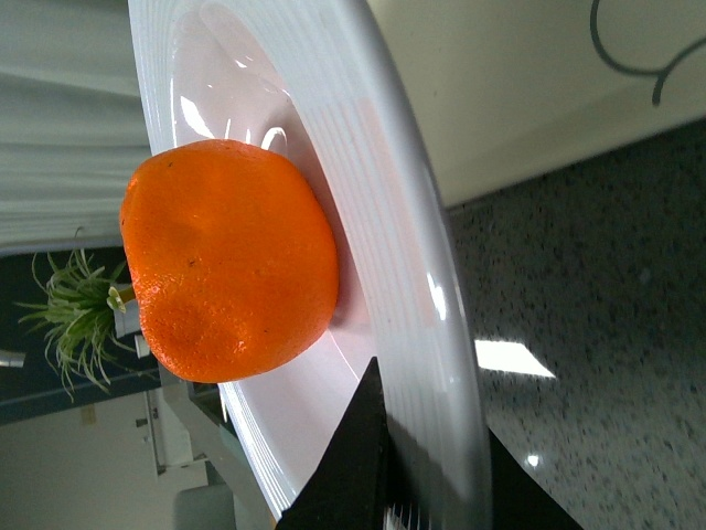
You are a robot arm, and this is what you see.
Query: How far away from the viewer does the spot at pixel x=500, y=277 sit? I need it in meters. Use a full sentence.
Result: The estimated depth of the spot at pixel x=500, y=277 from the camera is 0.199 m.
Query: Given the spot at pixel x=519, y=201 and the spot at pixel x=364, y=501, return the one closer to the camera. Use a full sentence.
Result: Comparing the spot at pixel x=519, y=201 with the spot at pixel x=364, y=501, the nearer to the camera is the spot at pixel x=364, y=501.
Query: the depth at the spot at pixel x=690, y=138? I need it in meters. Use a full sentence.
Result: The camera sees the spot at pixel x=690, y=138 at a depth of 0.129 m.
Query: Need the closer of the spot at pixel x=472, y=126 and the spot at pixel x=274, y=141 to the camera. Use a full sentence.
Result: Between the spot at pixel x=472, y=126 and the spot at pixel x=274, y=141, the one that comes first in depth is the spot at pixel x=274, y=141.
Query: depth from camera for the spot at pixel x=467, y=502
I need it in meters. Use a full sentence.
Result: From the viewpoint of this photo, the spot at pixel x=467, y=502 is 0.062 m away.
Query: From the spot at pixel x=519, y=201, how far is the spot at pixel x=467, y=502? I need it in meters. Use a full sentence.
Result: The distance of the spot at pixel x=519, y=201 from the spot at pixel x=467, y=502 is about 0.147 m.
